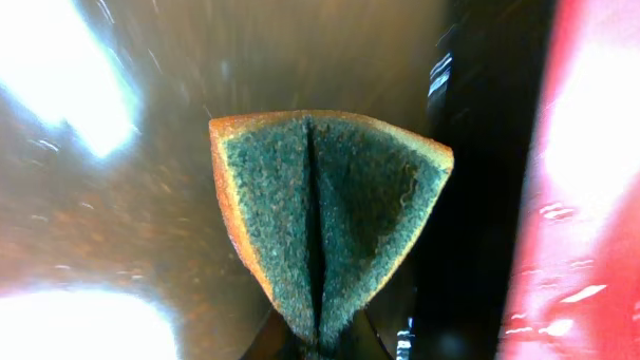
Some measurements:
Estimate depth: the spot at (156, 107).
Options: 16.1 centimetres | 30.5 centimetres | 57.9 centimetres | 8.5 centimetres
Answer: 8.5 centimetres
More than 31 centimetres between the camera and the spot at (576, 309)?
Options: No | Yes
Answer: No
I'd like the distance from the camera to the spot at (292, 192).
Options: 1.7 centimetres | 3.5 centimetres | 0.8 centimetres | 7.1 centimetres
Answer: 7.1 centimetres
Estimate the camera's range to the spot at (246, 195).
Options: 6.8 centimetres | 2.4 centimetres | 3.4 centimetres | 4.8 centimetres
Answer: 6.8 centimetres
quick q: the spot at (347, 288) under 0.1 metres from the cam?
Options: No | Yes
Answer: Yes
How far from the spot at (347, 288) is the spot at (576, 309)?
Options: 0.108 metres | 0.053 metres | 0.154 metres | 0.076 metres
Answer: 0.108 metres
